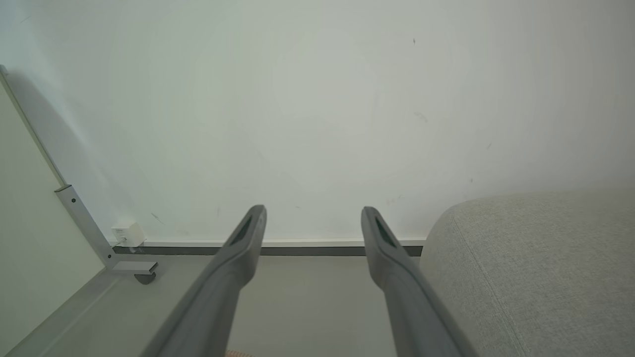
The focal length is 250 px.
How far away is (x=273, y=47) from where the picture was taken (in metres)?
0.526

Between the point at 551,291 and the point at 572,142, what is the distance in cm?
50.0

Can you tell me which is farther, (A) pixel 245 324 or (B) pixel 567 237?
(A) pixel 245 324

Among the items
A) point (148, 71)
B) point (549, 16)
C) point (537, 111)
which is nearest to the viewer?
point (549, 16)

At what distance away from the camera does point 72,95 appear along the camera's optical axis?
2.132ft

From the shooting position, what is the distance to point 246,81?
56.7 centimetres

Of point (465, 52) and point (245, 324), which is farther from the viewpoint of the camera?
point (245, 324)

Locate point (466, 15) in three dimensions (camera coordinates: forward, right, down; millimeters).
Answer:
(448, 291, -318)

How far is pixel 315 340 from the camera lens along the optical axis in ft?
1.747

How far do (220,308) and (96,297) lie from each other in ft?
3.248

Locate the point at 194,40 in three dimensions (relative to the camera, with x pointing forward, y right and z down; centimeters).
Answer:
(54.1, -27.9, -32.0)

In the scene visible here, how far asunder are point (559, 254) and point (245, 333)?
0.619 meters

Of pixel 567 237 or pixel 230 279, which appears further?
pixel 567 237

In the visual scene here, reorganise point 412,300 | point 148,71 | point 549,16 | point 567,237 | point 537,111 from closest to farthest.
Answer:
1. point 412,300
2. point 567,237
3. point 549,16
4. point 537,111
5. point 148,71

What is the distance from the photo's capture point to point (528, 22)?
43.6 centimetres

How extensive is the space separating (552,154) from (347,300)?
0.604 m

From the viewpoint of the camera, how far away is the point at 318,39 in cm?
50.5

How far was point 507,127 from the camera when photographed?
530 millimetres

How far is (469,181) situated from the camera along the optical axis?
600mm

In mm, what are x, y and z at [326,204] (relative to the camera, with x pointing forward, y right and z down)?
(690, 30, 72)

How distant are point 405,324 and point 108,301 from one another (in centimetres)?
99.6

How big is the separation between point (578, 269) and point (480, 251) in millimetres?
94

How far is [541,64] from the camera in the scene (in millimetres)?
464
